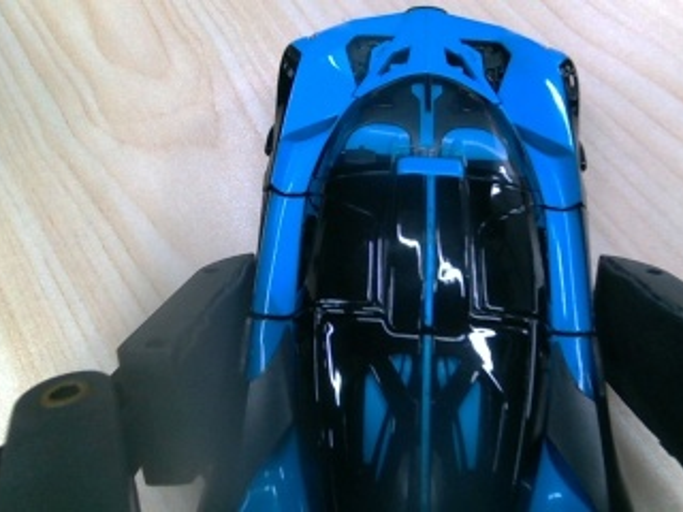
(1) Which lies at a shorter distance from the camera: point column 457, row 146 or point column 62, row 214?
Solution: point column 457, row 146
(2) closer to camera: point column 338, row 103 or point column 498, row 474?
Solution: point column 498, row 474
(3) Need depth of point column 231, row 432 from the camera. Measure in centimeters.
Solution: 7.6
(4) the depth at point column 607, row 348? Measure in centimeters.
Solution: 8.0
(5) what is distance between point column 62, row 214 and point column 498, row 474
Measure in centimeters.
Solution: 11.8
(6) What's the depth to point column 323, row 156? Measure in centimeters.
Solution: 8.2
